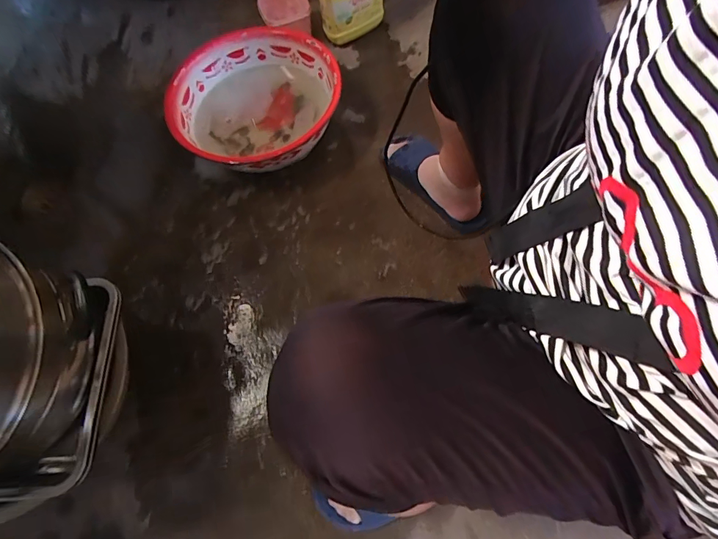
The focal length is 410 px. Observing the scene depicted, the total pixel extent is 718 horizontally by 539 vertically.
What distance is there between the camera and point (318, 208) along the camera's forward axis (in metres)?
0.825

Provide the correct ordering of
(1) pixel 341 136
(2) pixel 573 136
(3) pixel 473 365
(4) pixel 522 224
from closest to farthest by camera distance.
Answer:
(3) pixel 473 365 < (4) pixel 522 224 < (2) pixel 573 136 < (1) pixel 341 136

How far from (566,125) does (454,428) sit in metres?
0.323

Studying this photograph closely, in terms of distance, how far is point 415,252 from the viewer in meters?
0.773

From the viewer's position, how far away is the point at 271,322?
2.449 feet

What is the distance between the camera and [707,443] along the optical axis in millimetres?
268

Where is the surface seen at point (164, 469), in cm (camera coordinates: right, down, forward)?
(-32.1, 33.1, 68.5)

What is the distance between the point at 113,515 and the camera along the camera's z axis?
660mm

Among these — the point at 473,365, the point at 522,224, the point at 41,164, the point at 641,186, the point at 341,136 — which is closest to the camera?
the point at 641,186

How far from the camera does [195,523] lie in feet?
2.037

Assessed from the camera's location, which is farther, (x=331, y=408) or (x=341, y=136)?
(x=341, y=136)

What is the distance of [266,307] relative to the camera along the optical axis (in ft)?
2.479

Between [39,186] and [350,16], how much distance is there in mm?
909

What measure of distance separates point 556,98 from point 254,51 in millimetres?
734

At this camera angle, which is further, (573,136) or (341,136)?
(341,136)

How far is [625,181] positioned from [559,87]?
207 mm

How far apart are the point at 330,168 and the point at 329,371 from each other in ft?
2.228

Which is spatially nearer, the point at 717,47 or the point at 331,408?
the point at 717,47

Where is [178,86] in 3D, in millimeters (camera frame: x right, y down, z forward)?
(-371, -376, 849)

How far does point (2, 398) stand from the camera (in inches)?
19.87

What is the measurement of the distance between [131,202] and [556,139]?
1.106 metres

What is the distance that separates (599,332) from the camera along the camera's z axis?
295 mm

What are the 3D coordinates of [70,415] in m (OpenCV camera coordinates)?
(-0.403, 0.204, 0.578)
